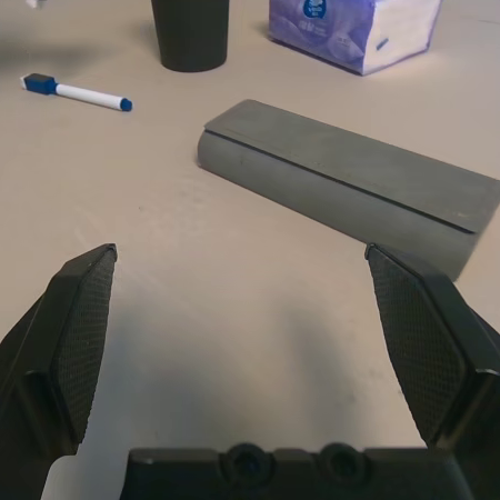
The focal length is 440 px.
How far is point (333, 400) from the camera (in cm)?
16.2
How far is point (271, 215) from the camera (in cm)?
24.0
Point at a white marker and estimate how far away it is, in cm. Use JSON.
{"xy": [41, 83], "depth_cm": 35.8}
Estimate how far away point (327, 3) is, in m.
0.352
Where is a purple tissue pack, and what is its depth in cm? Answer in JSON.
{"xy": [360, 21], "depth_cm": 33.4}
